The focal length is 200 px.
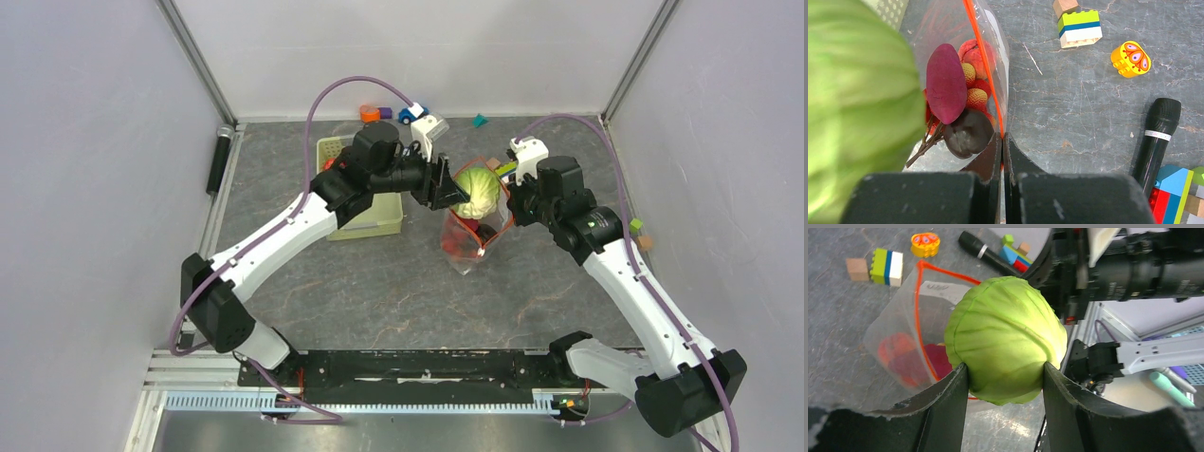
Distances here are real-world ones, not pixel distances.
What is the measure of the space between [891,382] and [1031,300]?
34.2 cm

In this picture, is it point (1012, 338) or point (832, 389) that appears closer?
point (1012, 338)

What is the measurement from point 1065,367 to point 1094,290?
0.395 m

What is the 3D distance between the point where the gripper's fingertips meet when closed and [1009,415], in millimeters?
327

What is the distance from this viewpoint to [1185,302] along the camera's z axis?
61.7 centimetres

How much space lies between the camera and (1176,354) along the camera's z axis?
0.370 metres

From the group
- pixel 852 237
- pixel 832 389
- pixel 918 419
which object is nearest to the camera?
pixel 918 419

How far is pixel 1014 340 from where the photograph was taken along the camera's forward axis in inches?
5.03

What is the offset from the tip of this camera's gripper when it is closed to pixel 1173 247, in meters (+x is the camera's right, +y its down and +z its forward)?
(0.132, -0.093, 0.009)

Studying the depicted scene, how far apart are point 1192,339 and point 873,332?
586mm

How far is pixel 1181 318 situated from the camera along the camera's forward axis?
0.665 meters

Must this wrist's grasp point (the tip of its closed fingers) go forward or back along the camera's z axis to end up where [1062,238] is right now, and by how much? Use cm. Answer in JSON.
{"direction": "forward", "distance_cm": 2.1}

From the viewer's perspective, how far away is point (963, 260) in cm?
52.7

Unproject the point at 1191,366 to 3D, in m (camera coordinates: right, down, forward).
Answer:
(0.671, 0.097, 0.737)

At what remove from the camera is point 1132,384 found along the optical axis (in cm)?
65.2

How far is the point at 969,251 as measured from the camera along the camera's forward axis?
52.8 centimetres

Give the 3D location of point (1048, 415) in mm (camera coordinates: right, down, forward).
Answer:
(24, 45, 121)

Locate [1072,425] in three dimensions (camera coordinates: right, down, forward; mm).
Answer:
(24, 33, 77)

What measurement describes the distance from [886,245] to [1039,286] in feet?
1.386

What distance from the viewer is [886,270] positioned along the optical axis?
398mm

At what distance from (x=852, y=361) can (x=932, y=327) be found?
153 mm

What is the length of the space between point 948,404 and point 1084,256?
14.5 centimetres

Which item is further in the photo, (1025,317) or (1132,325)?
(1132,325)

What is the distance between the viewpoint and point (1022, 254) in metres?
0.608

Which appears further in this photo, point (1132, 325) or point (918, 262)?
point (1132, 325)

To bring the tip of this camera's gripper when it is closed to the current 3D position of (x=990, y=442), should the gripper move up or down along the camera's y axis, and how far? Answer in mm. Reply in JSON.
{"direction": "down", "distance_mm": 188}

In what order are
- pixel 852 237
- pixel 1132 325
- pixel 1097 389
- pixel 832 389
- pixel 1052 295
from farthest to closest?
pixel 1132 325 → pixel 1097 389 → pixel 852 237 → pixel 832 389 → pixel 1052 295
